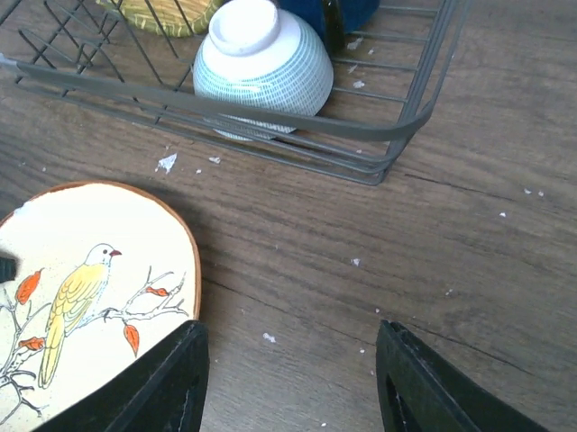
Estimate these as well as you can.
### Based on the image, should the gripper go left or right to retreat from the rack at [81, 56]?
Right.

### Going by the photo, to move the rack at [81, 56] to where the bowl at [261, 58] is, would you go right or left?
Right.

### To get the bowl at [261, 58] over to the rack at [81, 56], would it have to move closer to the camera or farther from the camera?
Farther.

